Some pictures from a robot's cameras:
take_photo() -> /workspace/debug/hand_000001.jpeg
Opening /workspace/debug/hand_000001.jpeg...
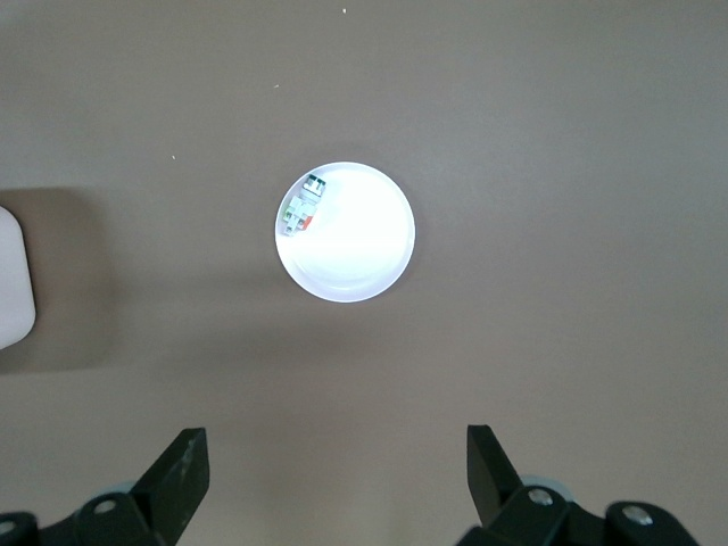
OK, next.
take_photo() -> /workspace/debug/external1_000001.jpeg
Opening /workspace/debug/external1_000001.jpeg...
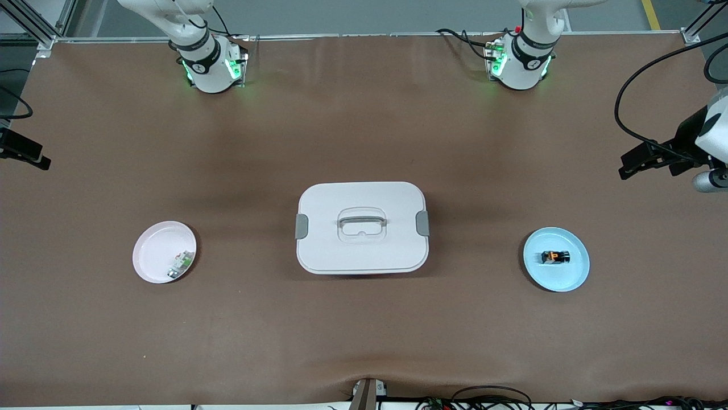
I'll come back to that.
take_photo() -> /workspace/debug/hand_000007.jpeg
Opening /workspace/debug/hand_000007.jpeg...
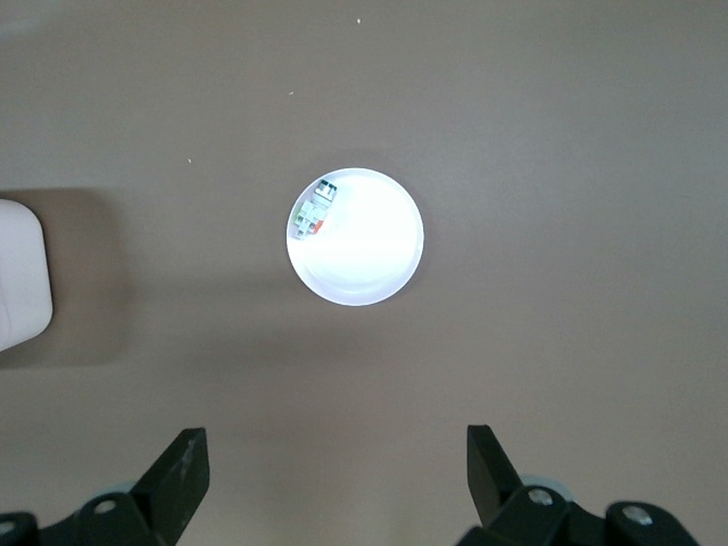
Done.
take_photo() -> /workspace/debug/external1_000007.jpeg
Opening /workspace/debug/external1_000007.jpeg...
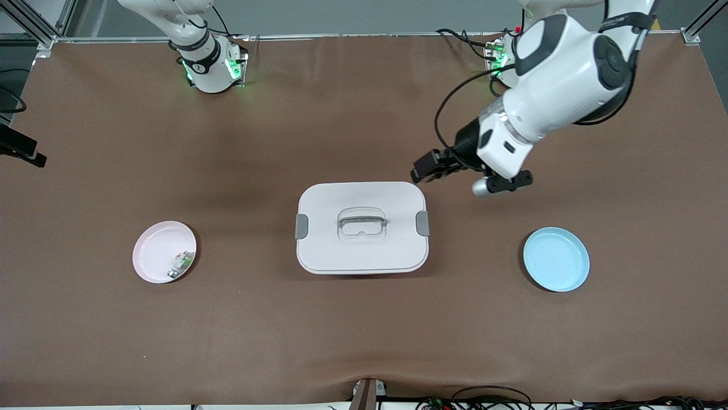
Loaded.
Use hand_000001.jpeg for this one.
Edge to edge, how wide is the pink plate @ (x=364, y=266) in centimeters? 18.6
